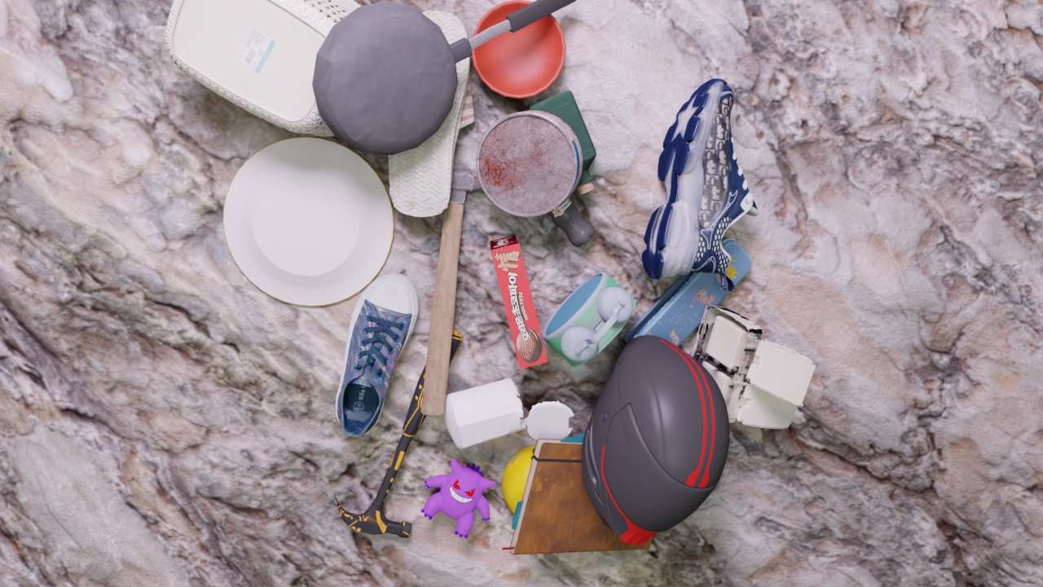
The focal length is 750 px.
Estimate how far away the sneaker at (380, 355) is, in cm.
101.2
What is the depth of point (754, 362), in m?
0.955
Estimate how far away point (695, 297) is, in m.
1.010
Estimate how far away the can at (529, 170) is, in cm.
94.8
